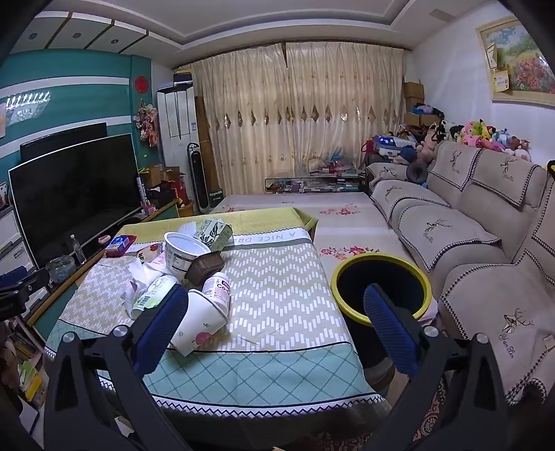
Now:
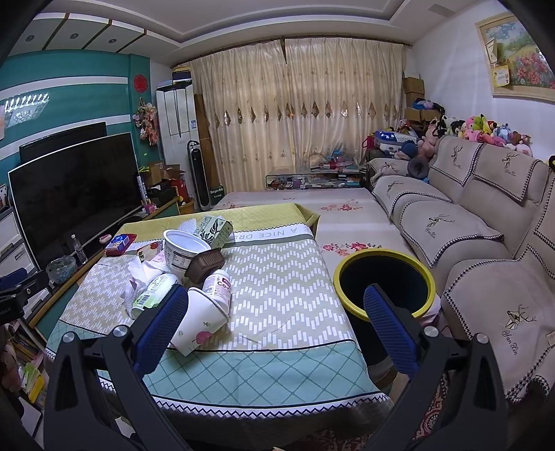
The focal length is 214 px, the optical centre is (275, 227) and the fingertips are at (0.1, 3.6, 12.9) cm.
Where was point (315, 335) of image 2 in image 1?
[312, 337]
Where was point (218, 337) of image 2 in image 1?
[217, 338]
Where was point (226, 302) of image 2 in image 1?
[225, 304]
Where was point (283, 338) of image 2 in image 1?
[281, 339]
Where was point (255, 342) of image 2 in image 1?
[254, 343]
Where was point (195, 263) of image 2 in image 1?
[195, 265]
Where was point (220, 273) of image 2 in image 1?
[220, 276]
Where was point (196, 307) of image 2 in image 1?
[196, 309]
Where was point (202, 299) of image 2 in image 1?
[202, 301]
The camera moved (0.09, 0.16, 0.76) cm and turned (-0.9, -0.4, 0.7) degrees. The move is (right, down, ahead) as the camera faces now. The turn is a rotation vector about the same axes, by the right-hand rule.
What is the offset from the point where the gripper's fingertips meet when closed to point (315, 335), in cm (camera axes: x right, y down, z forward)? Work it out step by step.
In image 1: (312, 337)
Lens distortion: too large to triangulate
Depth ≈ 26.1 cm
Right of the camera ≈ 5.5 cm
Down from the camera ≈ 14.7 cm
From the fingertips = (right, down, depth) - fingertips = (5.5, 14.7, 26.1) - (0.1, 3.6, 12.9) = (5.4, 11.1, 13.2) cm
If I closed now, would that point be between the fingertips? no
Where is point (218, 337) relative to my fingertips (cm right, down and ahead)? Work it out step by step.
In image 1: (217, 338)
Lens distortion: too large to triangulate
Depth ≈ 26.8 cm
Right of the camera ≈ -8.1 cm
Down from the camera ≈ 15.7 cm
From the fingertips = (right, down, depth) - fingertips = (-8.1, 15.7, 26.8) - (0.1, 3.6, 12.9) = (-8.2, 12.1, 13.9) cm
If I closed now, would that point be between the fingertips? no
